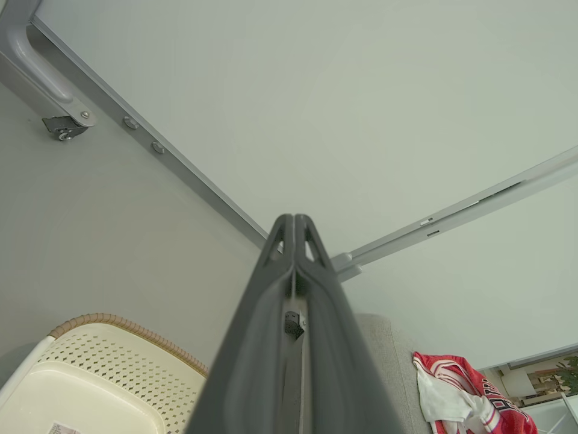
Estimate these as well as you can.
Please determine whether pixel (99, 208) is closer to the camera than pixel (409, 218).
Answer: yes
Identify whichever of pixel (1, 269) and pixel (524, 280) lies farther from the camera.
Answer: pixel (524, 280)
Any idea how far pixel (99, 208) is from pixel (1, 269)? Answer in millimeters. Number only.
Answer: 189
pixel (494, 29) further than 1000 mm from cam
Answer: no
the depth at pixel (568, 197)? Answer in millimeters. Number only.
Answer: 725
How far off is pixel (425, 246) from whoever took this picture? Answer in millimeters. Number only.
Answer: 860
